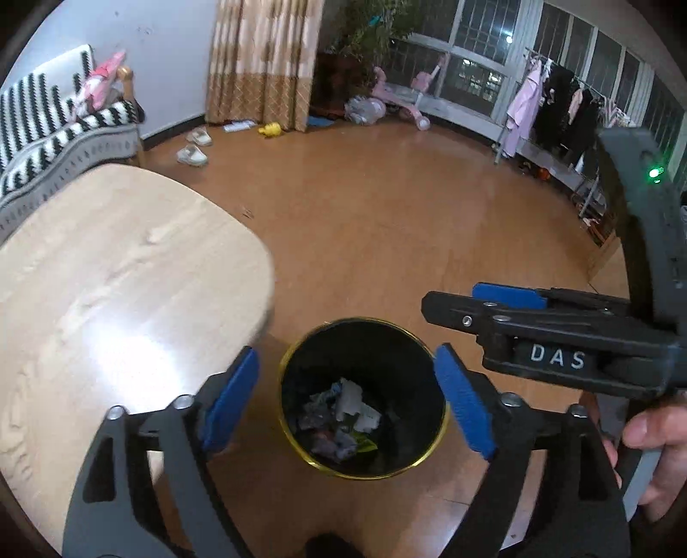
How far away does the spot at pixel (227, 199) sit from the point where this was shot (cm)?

About 100.1 cm

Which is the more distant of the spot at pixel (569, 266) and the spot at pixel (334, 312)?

The spot at pixel (569, 266)

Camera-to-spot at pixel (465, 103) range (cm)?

About 227.9 cm

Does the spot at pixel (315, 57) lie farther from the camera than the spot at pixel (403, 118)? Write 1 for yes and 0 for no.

0

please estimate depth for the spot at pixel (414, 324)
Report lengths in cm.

About 74.2 cm

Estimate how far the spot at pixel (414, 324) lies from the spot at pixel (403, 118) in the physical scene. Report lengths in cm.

About 243.1 cm

